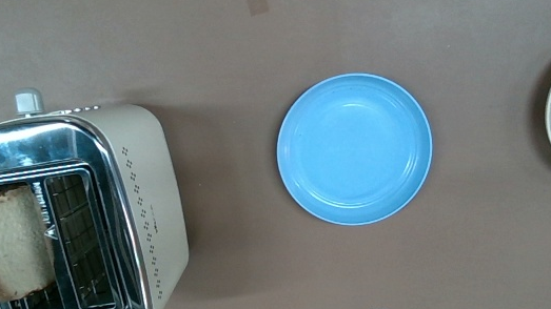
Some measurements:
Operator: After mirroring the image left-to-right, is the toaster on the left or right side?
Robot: Right
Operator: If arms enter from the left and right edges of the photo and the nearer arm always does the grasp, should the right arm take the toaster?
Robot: No
